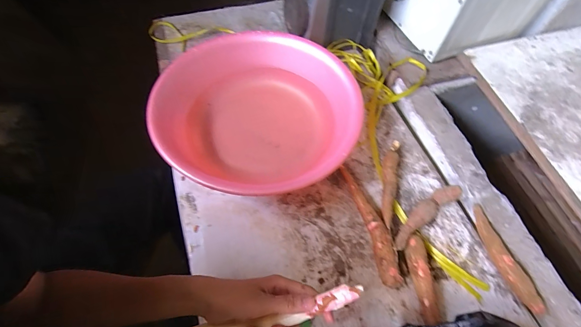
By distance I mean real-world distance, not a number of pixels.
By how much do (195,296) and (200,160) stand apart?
31.9cm

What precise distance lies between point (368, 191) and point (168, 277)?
0.414m

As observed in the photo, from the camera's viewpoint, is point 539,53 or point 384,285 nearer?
point 384,285

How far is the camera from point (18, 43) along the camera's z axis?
3.773 ft

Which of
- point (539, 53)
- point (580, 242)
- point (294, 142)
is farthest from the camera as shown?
point (580, 242)

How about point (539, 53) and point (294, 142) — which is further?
point (539, 53)

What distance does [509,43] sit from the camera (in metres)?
0.785

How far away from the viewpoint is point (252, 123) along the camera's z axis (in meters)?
0.672

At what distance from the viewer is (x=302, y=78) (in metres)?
0.695

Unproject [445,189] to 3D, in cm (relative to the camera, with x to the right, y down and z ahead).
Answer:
(31.1, 5.3, 58.4)

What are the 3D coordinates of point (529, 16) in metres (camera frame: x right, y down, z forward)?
(0.619, -0.382, 0.753)

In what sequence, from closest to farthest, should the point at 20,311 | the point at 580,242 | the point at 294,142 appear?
the point at 20,311, the point at 294,142, the point at 580,242

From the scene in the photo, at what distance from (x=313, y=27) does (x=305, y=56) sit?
129 millimetres

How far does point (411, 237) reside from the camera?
1.760ft

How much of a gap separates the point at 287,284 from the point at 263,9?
2.790ft

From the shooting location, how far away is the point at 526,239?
0.562 m

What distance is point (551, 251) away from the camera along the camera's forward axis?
118.9cm

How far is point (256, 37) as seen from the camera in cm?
69.7

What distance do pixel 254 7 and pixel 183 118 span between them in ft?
1.689

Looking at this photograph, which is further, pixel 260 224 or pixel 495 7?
pixel 495 7

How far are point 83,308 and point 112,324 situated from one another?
42 millimetres

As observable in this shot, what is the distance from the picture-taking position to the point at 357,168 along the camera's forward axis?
0.641m

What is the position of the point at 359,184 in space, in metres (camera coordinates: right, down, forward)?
(0.148, 0.044, 0.617)
